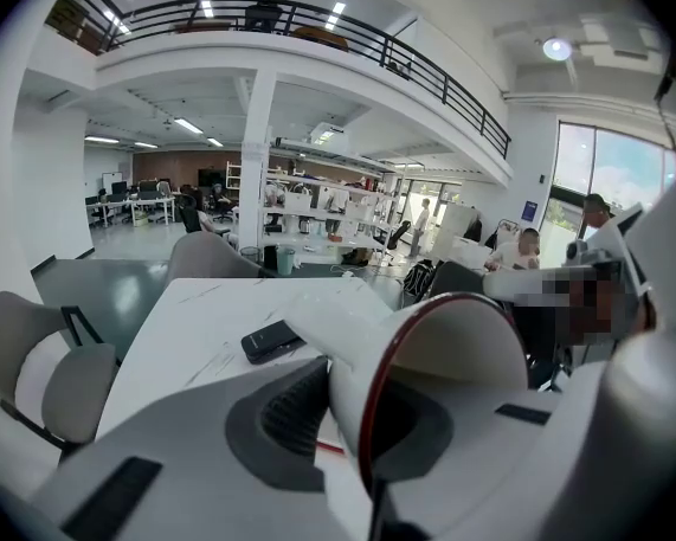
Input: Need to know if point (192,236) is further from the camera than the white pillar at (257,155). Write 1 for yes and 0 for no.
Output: 0
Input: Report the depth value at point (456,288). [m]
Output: approx. 1.146 metres
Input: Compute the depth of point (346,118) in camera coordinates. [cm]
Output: approx. 278.2 centimetres
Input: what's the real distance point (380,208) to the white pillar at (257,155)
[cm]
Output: approx. 187.3 centimetres
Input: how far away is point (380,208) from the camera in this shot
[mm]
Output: approx. 2661 millimetres
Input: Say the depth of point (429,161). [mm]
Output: approx. 4035 millimetres
